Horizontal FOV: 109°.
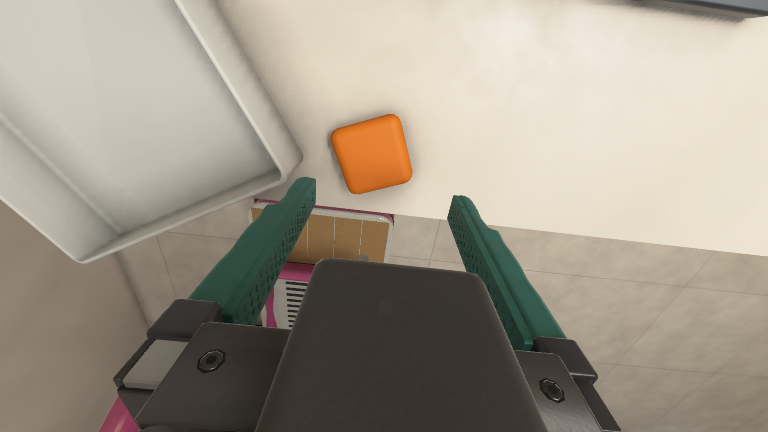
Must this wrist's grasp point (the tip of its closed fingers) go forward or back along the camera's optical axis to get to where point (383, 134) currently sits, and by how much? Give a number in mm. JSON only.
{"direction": "forward", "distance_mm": 50}

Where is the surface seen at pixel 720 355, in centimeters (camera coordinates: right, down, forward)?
(186.1, 77.2, 154.1)

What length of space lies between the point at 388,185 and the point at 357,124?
0.056 meters

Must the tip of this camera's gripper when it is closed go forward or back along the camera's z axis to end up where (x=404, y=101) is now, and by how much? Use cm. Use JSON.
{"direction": "forward", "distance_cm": 5.5}

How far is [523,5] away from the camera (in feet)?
0.629

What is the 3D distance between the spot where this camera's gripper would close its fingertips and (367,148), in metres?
0.073

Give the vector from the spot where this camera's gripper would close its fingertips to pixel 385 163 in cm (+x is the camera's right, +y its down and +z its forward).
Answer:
(0.1, -3.3, 6.2)

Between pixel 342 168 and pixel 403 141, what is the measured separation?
5.6cm

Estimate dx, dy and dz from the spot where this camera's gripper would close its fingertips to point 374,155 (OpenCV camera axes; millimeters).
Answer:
(-8, -39, 59)

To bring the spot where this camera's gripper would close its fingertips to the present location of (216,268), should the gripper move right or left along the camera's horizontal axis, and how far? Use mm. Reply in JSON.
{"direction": "left", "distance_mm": 53}

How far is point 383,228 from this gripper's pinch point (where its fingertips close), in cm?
77.7

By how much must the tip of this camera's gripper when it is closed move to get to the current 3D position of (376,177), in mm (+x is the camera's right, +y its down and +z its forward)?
(-6, -23, 68)

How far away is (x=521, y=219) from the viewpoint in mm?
275

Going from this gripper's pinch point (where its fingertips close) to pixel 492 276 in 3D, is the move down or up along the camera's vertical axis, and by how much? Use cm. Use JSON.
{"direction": "down", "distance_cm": 3.3}

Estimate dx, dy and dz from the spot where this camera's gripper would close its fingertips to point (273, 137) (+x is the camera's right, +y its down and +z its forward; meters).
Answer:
(-0.080, -0.047, 0.034)

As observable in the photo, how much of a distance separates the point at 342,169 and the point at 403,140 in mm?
56

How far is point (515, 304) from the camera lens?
92 mm

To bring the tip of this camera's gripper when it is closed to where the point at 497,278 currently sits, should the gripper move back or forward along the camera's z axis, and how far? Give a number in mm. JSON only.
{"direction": "back", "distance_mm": 66}

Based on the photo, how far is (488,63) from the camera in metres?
0.209

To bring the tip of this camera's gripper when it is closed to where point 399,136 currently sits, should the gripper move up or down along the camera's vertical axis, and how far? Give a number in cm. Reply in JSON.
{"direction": "up", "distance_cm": 5.3}
